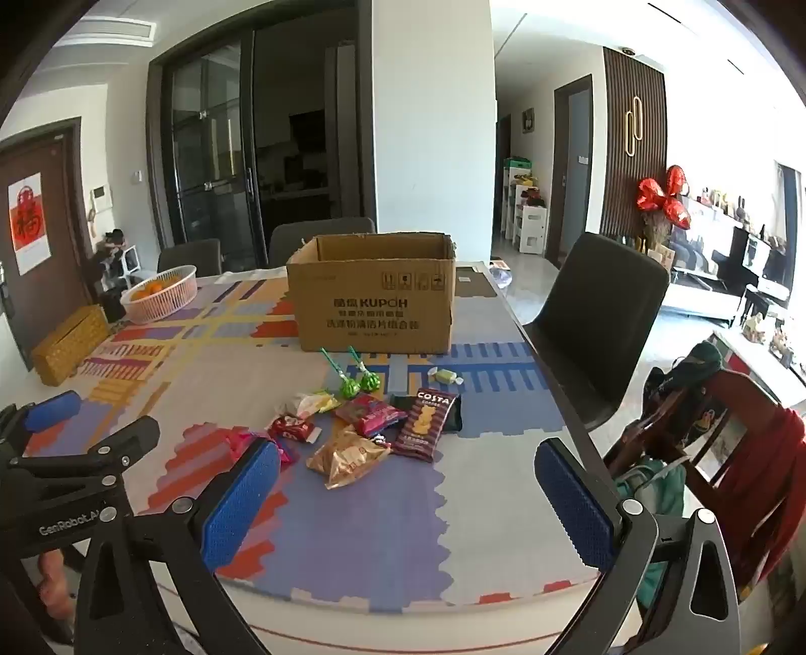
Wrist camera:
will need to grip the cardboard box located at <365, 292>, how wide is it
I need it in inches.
9.1 inches.
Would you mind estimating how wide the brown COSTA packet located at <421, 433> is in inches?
1.5 inches.
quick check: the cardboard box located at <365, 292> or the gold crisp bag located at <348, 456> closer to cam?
The gold crisp bag.
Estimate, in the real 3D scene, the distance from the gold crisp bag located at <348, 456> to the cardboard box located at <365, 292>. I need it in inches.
8.8 inches.
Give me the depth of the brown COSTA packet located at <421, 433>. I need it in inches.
12.6 inches.
